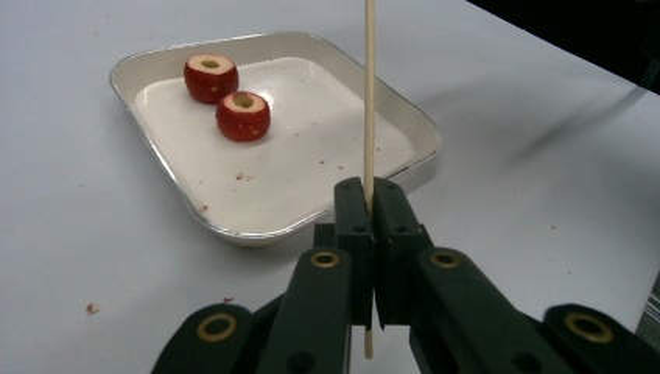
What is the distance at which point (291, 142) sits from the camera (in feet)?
0.635

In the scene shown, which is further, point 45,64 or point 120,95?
point 45,64

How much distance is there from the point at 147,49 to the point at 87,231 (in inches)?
5.99

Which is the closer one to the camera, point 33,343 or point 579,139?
point 33,343

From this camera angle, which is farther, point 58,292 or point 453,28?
point 453,28

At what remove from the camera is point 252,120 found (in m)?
0.176

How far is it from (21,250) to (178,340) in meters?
0.120

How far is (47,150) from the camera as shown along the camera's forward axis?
16.0cm

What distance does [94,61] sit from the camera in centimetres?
21.3

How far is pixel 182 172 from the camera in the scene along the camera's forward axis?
16.5 centimetres

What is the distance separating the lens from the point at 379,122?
0.739 ft

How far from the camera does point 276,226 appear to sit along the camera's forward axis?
154 mm

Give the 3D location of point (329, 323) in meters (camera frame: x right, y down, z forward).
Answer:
(0.000, 0.021, 0.053)

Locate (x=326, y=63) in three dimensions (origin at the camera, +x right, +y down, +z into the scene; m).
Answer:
(-0.003, -0.094, 0.256)

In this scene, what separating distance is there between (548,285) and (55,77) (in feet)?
0.961

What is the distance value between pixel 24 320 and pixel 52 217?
0.141 feet

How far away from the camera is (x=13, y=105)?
0.175m
